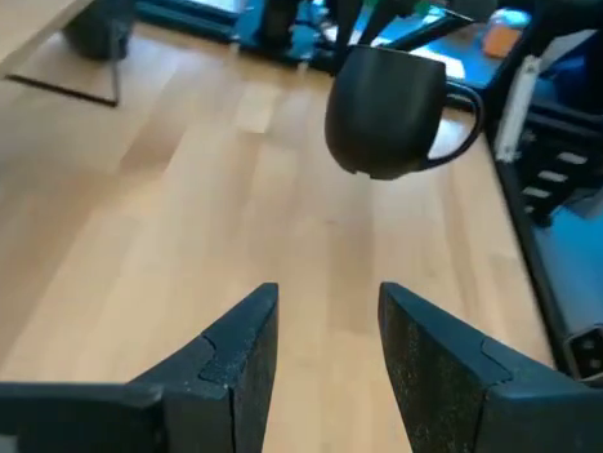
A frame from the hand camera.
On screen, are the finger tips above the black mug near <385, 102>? No.
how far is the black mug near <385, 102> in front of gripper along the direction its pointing Roughly 24.7 centimetres ahead of the tips.
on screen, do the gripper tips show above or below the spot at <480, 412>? In the image, the gripper tips are above the spot at <480, 412>.
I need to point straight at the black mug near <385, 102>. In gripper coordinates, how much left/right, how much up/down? The gripper should go 6.6 centimetres to the right and 3.4 centimetres up.
